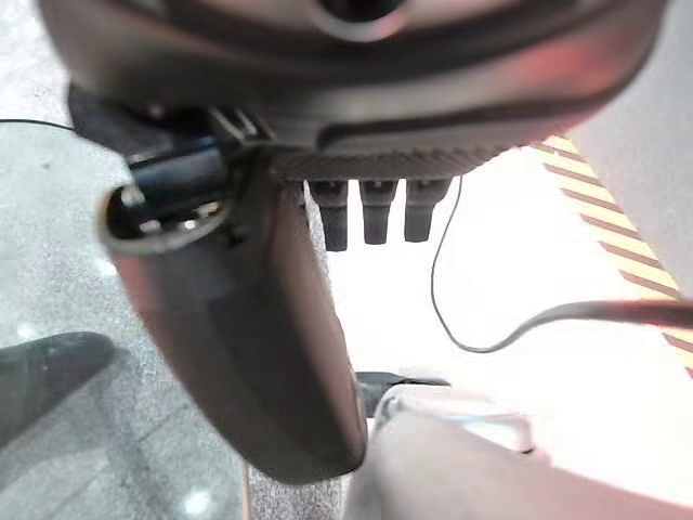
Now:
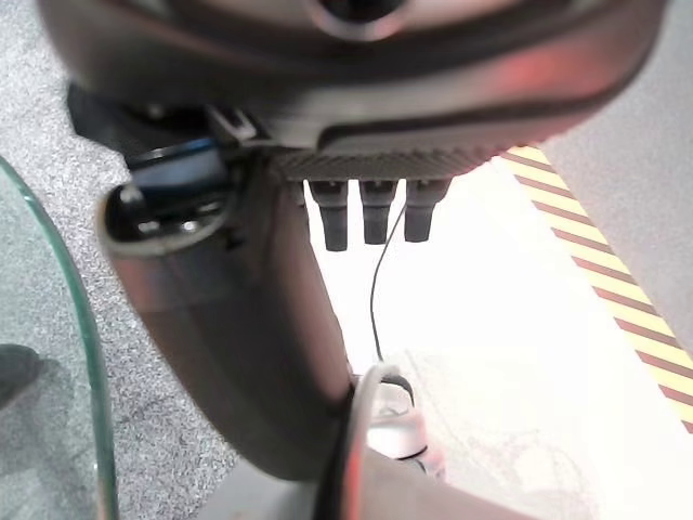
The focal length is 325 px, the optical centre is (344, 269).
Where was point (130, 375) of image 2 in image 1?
hidden
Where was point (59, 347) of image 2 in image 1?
[129, 337]
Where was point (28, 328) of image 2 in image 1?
[103, 318]
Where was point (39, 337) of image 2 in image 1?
[113, 327]
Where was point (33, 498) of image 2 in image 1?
[101, 475]
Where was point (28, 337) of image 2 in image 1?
[103, 326]
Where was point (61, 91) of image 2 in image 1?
hidden
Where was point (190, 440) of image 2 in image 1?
hidden
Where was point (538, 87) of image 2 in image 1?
on the gripper
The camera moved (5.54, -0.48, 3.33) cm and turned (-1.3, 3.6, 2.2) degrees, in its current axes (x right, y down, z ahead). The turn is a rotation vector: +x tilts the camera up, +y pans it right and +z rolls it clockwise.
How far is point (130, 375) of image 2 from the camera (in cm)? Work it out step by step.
Same point in image 1: hidden, so can't triangulate
Estimated depth: about 56.1 cm
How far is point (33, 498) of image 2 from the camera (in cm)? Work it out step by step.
Same point in image 1: (101, 475)
Lens distortion: too large to triangulate
Estimated depth: about 49.6 cm
